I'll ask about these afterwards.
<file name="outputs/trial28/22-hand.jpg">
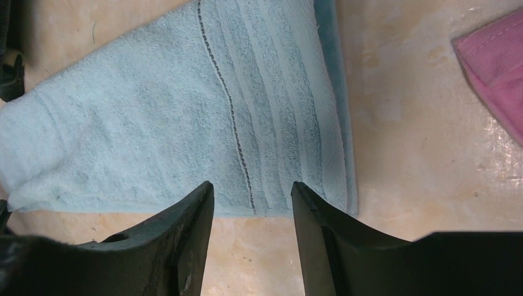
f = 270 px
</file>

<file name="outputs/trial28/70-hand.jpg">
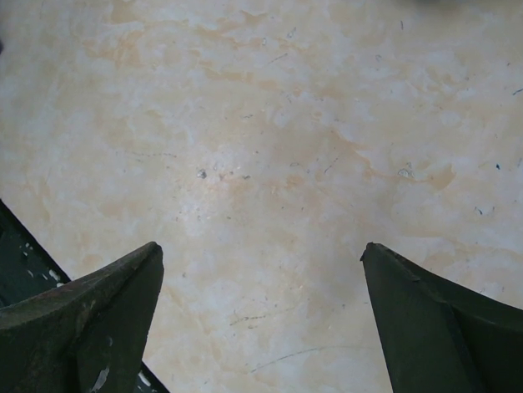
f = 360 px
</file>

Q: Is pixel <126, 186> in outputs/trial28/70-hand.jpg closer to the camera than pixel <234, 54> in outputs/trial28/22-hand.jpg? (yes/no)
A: No
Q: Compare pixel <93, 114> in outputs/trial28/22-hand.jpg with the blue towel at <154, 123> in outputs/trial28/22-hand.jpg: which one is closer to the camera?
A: The blue towel at <154, 123> in outputs/trial28/22-hand.jpg
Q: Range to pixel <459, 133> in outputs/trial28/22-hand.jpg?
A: About 12.4 cm
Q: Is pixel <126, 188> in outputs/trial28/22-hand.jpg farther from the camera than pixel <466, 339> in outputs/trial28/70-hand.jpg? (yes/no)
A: Yes
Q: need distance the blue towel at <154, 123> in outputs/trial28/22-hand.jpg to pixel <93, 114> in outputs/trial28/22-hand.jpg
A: About 8.4 cm
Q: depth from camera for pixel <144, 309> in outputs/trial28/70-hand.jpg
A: About 12.6 cm
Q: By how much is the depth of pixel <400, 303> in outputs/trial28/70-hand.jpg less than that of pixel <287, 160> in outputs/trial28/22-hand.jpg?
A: 6.4 cm
